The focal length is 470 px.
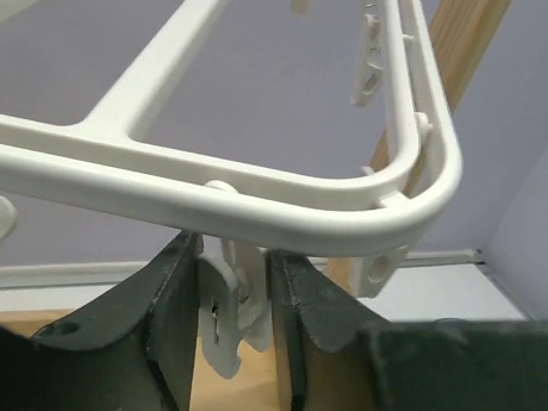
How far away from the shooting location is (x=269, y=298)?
0.445 feet

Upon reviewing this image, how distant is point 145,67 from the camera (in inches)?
5.71

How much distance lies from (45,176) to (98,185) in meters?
0.013

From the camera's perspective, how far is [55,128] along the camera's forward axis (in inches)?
4.53

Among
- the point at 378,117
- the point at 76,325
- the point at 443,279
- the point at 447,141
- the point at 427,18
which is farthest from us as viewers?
the point at 443,279

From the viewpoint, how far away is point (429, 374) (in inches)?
1.27

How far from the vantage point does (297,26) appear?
576mm

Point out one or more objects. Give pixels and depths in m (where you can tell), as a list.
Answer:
- white clip (229, 306): 0.137 m
- white hanger (169, 187)

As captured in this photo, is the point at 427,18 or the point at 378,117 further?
the point at 378,117

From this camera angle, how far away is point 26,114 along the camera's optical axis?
0.537 metres

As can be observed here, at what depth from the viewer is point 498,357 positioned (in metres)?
0.033

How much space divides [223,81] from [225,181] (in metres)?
0.500

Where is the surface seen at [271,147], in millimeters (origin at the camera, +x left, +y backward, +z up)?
(5, -675, 85)

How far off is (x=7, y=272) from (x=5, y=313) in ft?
0.464

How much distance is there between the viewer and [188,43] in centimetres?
16.2

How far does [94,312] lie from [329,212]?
0.061m

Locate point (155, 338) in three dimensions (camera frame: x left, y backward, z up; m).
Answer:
(0.020, -0.080, -0.023)

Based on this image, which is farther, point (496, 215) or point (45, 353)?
point (496, 215)
